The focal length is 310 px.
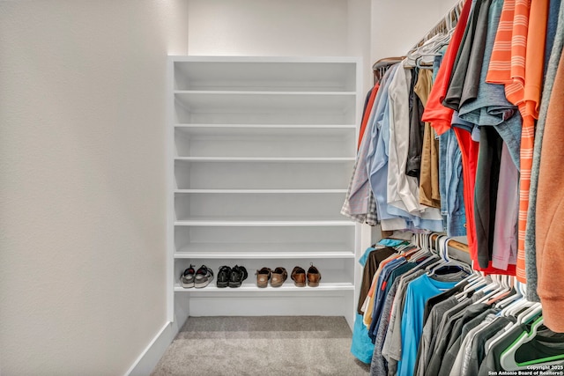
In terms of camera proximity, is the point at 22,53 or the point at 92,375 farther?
the point at 92,375

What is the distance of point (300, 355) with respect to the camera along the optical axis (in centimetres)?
186

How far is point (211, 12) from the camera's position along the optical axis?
247 cm

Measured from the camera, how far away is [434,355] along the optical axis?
0.98 metres

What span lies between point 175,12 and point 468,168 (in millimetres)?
2160

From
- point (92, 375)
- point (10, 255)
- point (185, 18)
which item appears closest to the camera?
point (10, 255)

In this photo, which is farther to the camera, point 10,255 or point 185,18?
point 185,18

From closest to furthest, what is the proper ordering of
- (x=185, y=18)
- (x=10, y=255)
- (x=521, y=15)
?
(x=521, y=15) → (x=10, y=255) → (x=185, y=18)

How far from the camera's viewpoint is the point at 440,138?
108 cm

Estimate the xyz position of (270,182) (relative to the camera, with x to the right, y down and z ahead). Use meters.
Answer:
(-0.10, -0.04, 2.46)

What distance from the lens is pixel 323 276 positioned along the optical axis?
231cm

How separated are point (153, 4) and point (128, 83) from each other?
2.12 ft

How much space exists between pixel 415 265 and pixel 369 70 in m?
1.23

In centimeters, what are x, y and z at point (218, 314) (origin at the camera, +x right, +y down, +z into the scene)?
(-50, 101, 243)

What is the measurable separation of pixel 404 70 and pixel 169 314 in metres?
1.99

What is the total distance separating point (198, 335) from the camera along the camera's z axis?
212cm

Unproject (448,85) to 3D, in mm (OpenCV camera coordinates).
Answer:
(457, -280, 837)

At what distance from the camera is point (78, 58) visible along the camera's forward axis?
1.10 m

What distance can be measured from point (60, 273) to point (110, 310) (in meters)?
0.38

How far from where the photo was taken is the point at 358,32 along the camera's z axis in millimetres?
2195

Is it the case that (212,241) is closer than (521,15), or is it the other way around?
(521,15)

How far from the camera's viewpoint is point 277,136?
243 cm

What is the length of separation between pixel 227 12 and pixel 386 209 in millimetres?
2060
